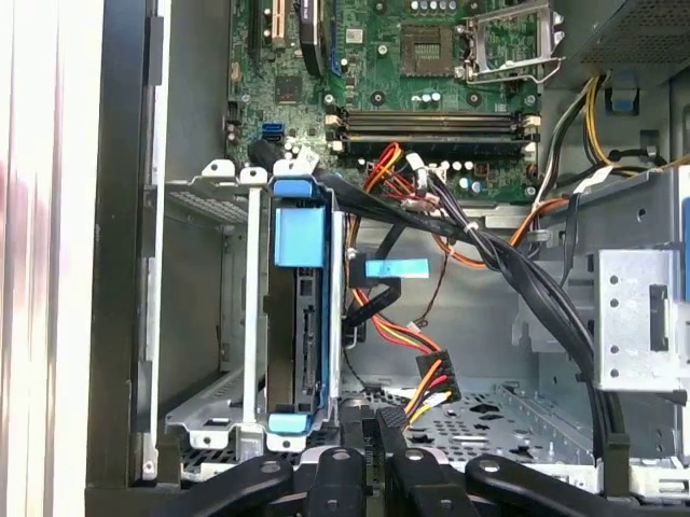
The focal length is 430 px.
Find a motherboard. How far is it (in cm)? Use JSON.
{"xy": [341, 78], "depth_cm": 33.9}
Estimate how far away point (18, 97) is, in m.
0.37
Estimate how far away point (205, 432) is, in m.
0.19
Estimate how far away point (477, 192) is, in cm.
32.6
